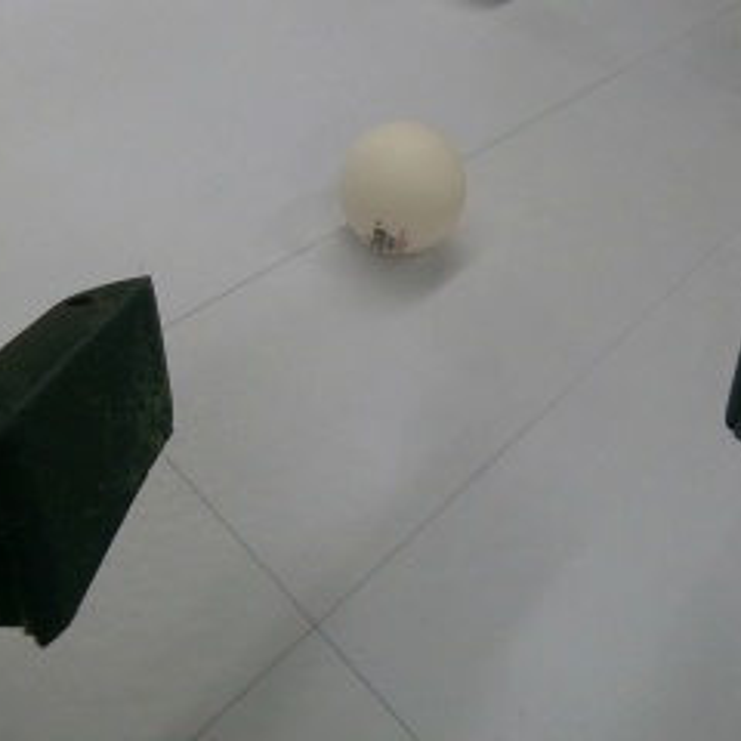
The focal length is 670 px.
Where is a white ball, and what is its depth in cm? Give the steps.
Pixel: (406, 177)
Edges: (402, 121), (402, 251)
Size in the image = 251 - 121 = 130 px
True size ≈ 3.8 cm
Depth = focal length * true size / size in the image = 670 * 3.8 / 130 = 19.6 cm
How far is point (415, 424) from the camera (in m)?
0.18
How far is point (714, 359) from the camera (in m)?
0.21
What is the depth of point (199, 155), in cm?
23.4
